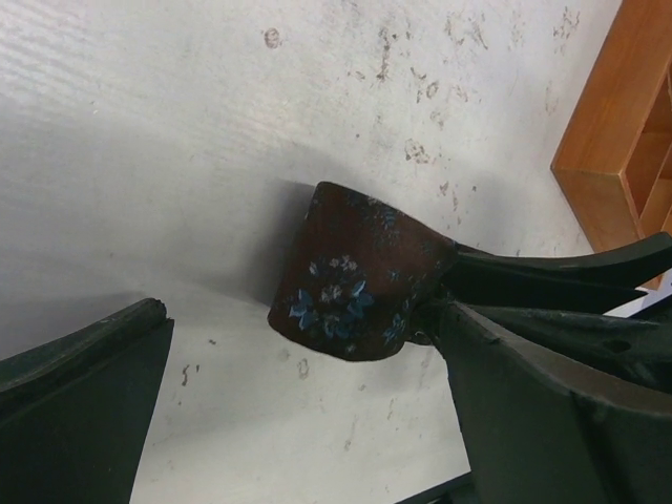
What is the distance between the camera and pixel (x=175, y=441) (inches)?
7.0 in.
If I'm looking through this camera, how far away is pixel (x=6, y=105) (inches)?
4.5 in.
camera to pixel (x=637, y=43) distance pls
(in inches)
13.6 in.
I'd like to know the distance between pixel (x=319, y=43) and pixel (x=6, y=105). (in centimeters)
11.1 cm.
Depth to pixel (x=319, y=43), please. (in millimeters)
180 mm.
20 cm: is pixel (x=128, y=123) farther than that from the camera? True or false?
False.
